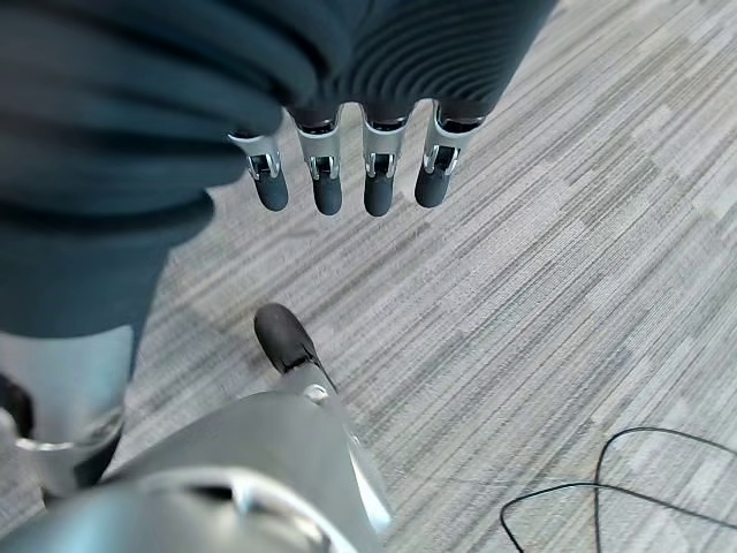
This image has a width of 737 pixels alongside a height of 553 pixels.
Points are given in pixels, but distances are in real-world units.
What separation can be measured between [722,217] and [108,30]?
38.29 inches

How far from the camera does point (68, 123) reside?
0.265ft

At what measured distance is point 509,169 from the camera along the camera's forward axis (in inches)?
25.46

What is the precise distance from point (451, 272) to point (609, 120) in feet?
1.461

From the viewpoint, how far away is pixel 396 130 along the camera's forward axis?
0.118 m

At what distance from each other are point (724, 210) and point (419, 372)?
678 millimetres

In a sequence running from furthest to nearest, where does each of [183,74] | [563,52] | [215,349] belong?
1. [563,52]
2. [215,349]
3. [183,74]

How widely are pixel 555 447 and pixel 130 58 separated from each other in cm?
68.6

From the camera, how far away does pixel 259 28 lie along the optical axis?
0.066 metres

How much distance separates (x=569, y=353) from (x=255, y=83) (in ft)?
2.191

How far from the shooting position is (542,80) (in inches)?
27.10

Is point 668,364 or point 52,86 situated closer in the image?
point 52,86

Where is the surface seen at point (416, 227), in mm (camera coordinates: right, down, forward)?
(108, -110, 604)

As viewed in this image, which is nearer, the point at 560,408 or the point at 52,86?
the point at 52,86

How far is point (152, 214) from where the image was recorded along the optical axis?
9.6 cm

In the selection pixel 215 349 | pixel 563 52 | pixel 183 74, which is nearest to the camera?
pixel 183 74

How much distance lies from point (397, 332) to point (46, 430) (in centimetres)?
47.7

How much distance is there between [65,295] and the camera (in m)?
0.104

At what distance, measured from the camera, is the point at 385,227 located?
23.47 inches

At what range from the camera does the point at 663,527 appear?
22.52 inches

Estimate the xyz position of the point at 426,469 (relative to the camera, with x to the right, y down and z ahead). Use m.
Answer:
(0.113, 0.264, 0.548)

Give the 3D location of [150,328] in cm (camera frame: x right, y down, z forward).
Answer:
(-28.4, 5.0, 51.6)

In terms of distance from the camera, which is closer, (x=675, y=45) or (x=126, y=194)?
(x=126, y=194)
